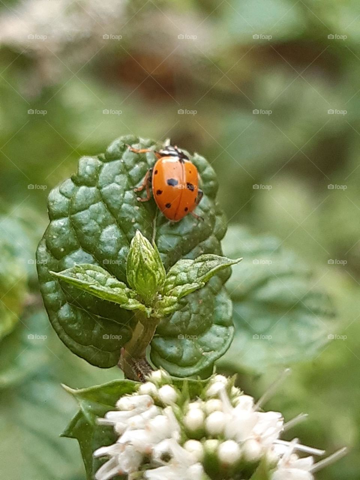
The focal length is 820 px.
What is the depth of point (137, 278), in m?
0.048
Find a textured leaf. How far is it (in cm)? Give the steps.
Position in the image: (106, 245)
Edges: (102, 156), (156, 363)
Size in pixels = sqrt((156 - 102)^2 + (363 - 156)^2) = 214 px
Actual size ≈ 1.4 cm
Depth = focal length * actual size / size in pixels = 820 * 1.4 / 214 = 5.4 cm
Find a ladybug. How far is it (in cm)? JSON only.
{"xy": [171, 182], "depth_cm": 5.7}
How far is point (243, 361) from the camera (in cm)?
6.6
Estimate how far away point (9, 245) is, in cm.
6.7
